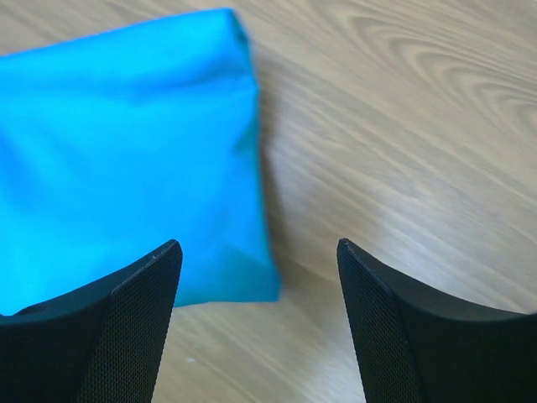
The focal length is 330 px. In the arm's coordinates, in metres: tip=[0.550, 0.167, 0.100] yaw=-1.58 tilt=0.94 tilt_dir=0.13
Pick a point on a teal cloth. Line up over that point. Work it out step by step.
Teal cloth: pixel (129, 125)
Going straight down, the gripper lands at: (284, 238)
Offset right in the image ≈ -0.101 m
Offset up in the image ≈ 0.078 m
Image right, in the arm's axes = (cos(yaw), sin(yaw)) = (cos(-1.58), sin(-1.58)) = (-0.009, -1.000)
Image up, in the arm's axes = (-sin(yaw), cos(yaw)) = (1.000, -0.009)
Move = offset right * image right + offset up * image up = -0.101 * (-0.009, -1.000) + 0.078 * (1.000, -0.009) = (0.079, 0.100) m
New position = tip + move = (0.550, 0.167) + (0.079, 0.100) = (0.629, 0.267) m
Length of the move = sqrt(0.079^2 + 0.100^2) = 0.127 m
Lined up before moving (within 0.02 m)? 0.127 >= 0.02, so no
